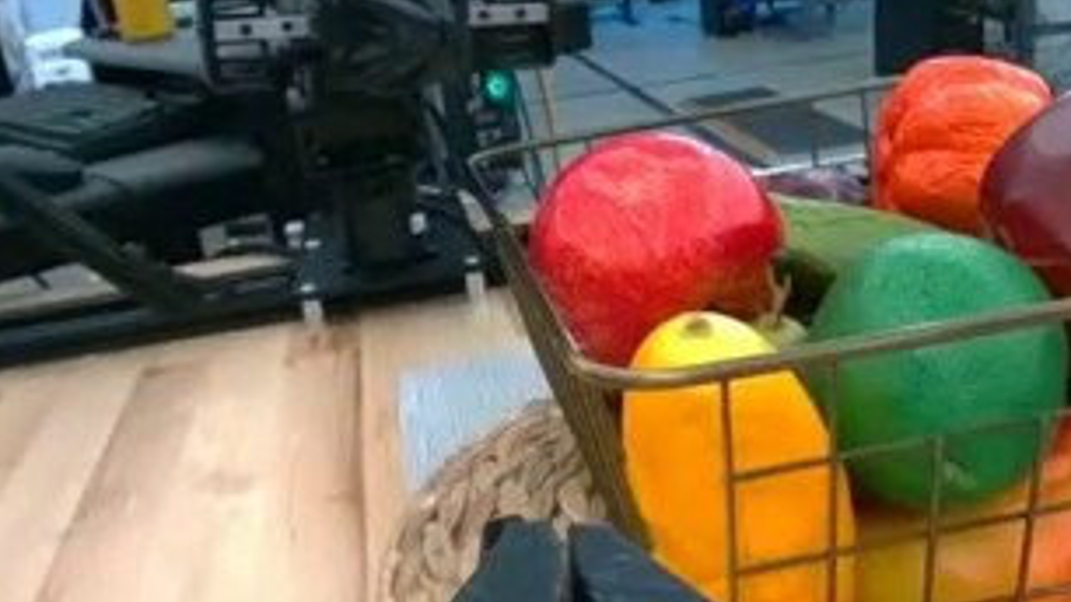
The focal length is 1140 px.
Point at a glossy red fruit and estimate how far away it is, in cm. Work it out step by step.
Position in the image: (656, 239)
Edges: (541, 279), (769, 199)
Span in pixels = √((769 - 541)² + (279 - 199)²) = 242 px
Real span ≈ 7.5 cm
Distance from the camera = focal length · real span / span in pixels = 1140 · 7.5 / 242 = 35.3 cm
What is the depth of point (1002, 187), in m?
0.33
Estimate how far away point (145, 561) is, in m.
0.48
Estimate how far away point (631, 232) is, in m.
0.34
